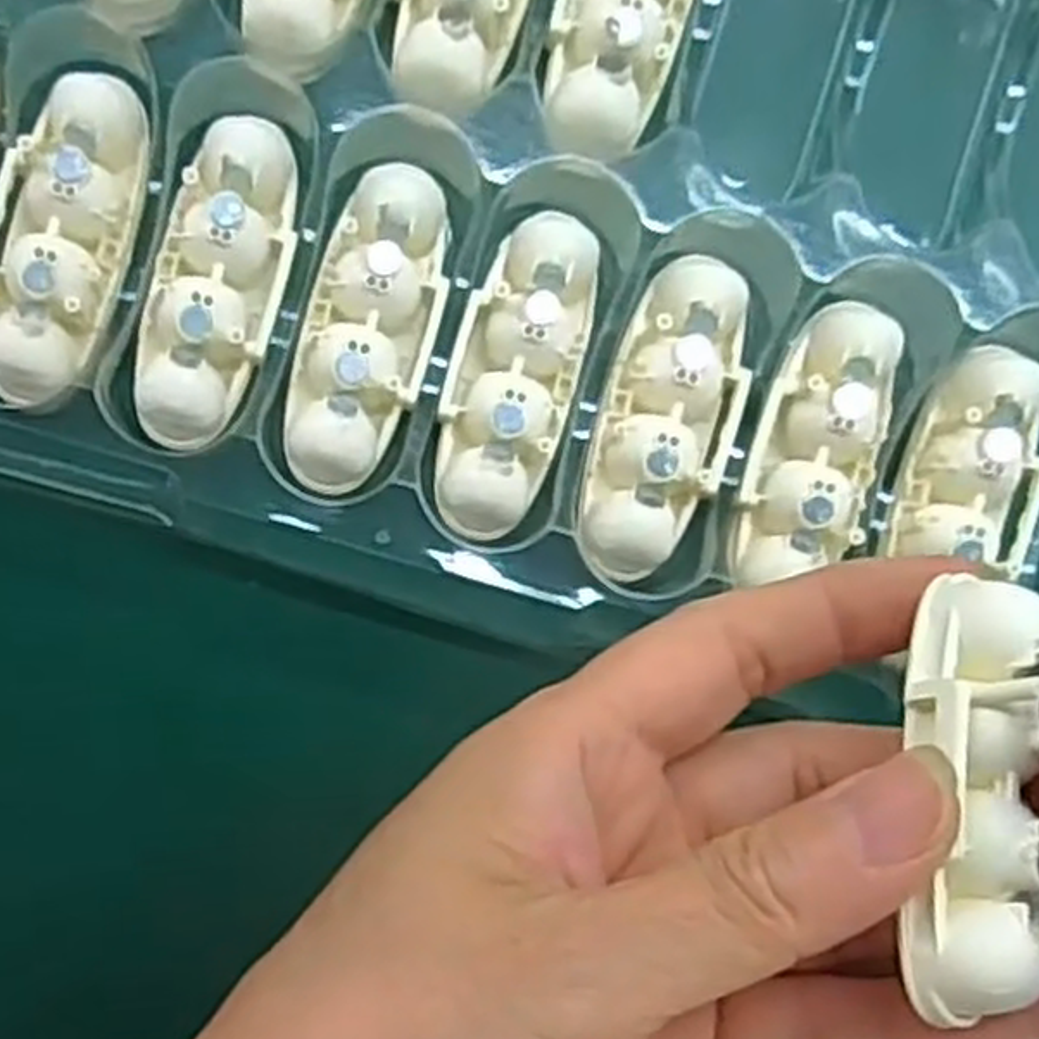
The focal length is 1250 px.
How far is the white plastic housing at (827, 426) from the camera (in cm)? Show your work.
Opposite edges: (856, 300), (782, 579)
Actual span: about 5.7 cm
Span in pixels = sqrt((856 - 782)^2 + (579 - 300)^2) = 289 px
Distance = focal length * actual span / span in pixels = 1250 * 5.7 / 289 = 24.7 cm
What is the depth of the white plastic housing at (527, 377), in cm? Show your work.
Opposite edges: (563, 211), (468, 543)
Actual span: about 6.8 cm
Span in pixels = sqrt((563 - 468)^2 + (543 - 211)^2) = 345 px
Distance = focal length * actual span / span in pixels = 1250 * 6.8 / 345 = 24.6 cm
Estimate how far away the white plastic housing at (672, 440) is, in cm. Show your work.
Opposite edges: (716, 258), (616, 586)
Actual span: about 6.8 cm
Span in pixels = sqrt((716 - 616)^2 + (586 - 258)^2) = 343 px
Distance = focal length * actual span / span in pixels = 1250 * 6.8 / 343 = 24.8 cm
